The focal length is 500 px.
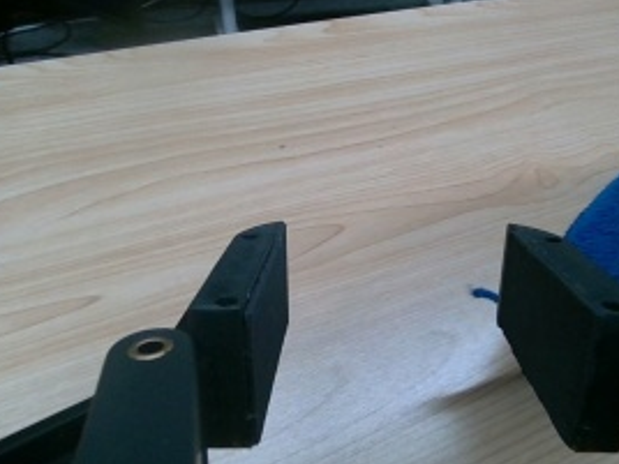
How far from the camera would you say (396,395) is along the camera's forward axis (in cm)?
16.5

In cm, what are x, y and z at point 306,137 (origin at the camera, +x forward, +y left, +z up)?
(25.4, 0.1, 4.8)

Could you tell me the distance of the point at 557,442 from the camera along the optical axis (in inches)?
6.05

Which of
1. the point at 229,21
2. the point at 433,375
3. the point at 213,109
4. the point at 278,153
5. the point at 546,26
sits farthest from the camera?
the point at 229,21

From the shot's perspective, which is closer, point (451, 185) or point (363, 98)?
point (451, 185)

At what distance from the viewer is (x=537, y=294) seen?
3.39 inches

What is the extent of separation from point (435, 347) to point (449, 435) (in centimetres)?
3.1

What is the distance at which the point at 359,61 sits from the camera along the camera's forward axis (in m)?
0.302

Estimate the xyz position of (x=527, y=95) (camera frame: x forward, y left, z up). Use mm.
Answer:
(281, -126, 79)

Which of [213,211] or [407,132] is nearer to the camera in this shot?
[213,211]

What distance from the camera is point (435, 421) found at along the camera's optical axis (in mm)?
159

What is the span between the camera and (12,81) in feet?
0.933

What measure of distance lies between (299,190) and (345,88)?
8.6 centimetres

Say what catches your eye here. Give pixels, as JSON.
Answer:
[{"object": "tiny blue thread", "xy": [481, 294]}]

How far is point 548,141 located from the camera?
253 mm

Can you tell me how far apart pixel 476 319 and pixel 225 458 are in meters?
0.100

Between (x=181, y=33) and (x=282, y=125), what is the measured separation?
1488 millimetres

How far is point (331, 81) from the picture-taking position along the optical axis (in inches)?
11.28
